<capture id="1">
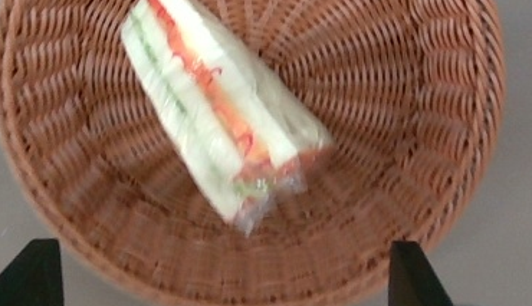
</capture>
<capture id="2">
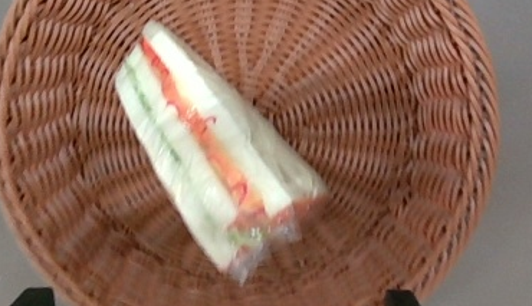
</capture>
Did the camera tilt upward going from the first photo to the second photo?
yes
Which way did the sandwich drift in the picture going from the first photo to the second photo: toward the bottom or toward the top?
toward the bottom
